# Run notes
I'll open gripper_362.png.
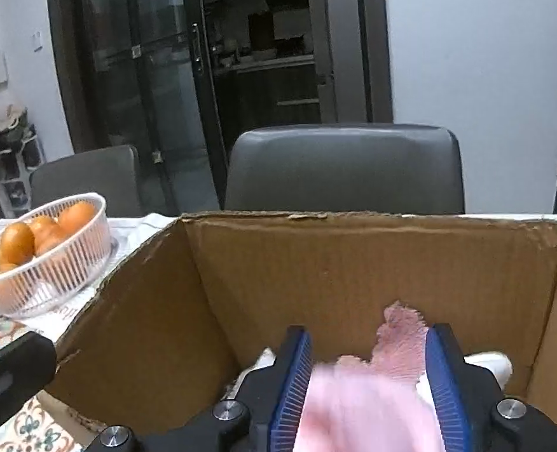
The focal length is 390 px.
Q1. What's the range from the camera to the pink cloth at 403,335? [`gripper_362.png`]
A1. 21.0 centimetres.

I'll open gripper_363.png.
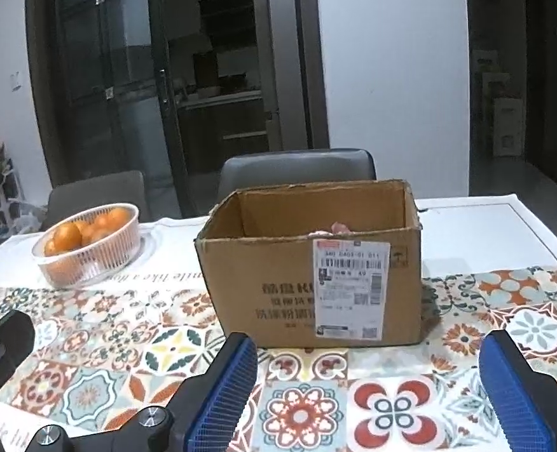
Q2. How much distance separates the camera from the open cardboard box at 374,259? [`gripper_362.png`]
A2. 20.4 centimetres.

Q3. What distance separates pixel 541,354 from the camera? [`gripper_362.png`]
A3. 18.6 centimetres.

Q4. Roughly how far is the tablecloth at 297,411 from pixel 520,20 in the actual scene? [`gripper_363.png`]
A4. 375.9 centimetres.

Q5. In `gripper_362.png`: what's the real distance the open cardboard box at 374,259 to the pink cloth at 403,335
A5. 4.9 centimetres.

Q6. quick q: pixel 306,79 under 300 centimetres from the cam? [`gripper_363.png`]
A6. Yes.

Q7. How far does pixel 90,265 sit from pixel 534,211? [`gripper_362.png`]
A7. 134.8 centimetres.

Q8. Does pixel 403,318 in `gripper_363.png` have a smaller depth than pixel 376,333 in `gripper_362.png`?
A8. No.

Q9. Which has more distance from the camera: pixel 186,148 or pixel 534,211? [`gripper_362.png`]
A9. Pixel 186,148.

